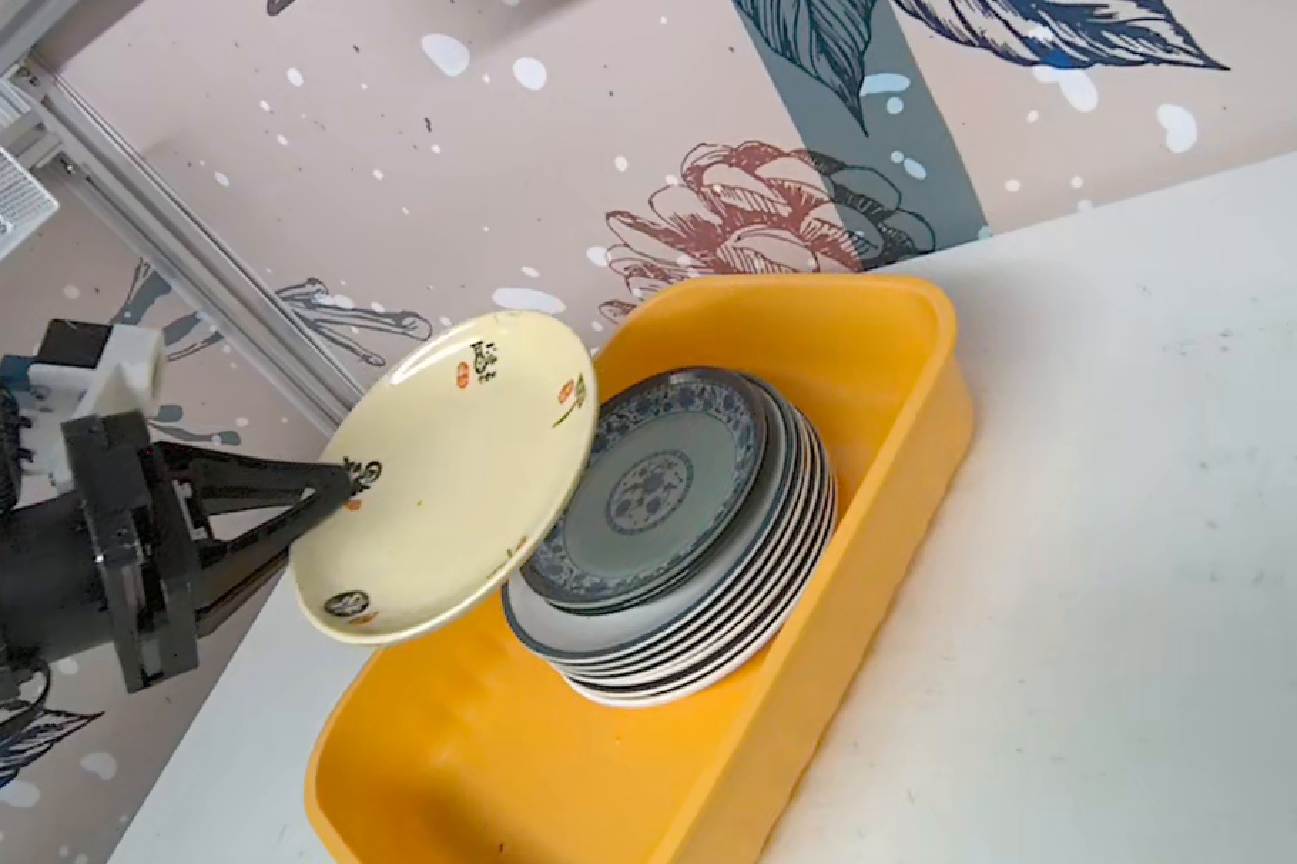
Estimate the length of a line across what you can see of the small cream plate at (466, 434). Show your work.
True size: about 15.2 cm
Opposite edges: (326, 632), (563, 323)
Size in pixels = sqrt((563 - 326)^2 + (632 - 323)^2) = 389 px
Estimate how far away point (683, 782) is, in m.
0.441
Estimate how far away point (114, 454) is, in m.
0.356
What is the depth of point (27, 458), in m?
0.394
